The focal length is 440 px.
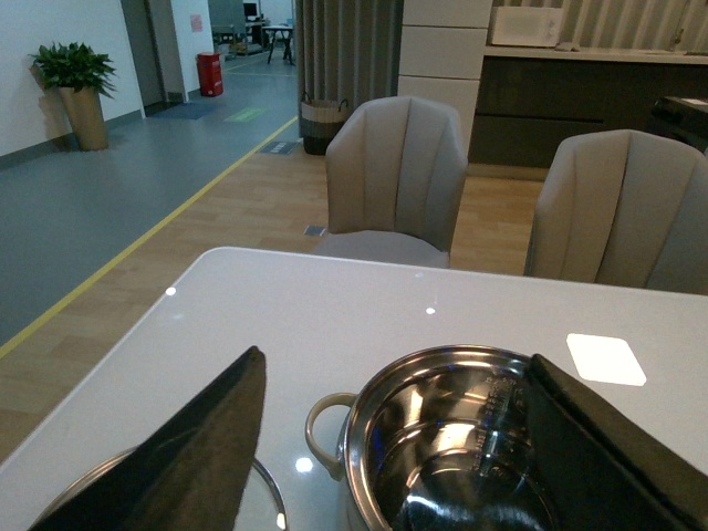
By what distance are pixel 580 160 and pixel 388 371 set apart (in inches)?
34.92

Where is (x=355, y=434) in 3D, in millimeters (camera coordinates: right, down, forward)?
(2, 126, 345)

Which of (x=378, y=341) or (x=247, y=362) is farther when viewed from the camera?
(x=378, y=341)

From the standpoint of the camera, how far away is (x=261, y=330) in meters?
0.683

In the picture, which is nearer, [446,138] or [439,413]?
[439,413]

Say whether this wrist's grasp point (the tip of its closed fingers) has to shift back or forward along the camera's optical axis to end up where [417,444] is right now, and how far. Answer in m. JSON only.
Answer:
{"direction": "forward", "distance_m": 0.310}

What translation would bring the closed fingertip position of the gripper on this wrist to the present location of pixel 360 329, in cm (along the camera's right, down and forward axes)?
(0.1, 6.6, 58.5)

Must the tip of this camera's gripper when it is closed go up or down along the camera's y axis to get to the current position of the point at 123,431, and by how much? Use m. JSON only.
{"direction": "down", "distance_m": 0.165}

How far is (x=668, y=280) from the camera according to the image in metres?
1.051

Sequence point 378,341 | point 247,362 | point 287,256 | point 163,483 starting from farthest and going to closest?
1. point 287,256
2. point 378,341
3. point 247,362
4. point 163,483

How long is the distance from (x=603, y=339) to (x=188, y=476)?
73.1cm

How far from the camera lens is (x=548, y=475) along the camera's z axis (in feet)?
0.297

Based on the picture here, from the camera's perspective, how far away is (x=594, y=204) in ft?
3.500

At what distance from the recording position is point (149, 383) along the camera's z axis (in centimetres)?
58.0

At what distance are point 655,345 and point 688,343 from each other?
52 millimetres

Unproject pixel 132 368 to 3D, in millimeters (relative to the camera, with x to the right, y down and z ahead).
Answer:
(-305, 133, 605)

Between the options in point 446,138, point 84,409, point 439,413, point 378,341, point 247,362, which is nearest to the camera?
point 247,362

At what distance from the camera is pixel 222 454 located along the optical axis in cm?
7.6

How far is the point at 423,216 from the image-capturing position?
4.682 feet

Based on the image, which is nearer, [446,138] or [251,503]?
[251,503]

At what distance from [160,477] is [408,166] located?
137.3 centimetres

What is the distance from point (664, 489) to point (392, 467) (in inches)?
14.23

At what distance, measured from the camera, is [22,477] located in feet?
1.502

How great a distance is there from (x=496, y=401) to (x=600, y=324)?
39.3 cm

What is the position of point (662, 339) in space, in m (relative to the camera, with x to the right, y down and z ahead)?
(0.471, 0.102, 0.669)

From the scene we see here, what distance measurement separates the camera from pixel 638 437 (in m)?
0.073

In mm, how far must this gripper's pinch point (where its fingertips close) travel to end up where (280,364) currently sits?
537
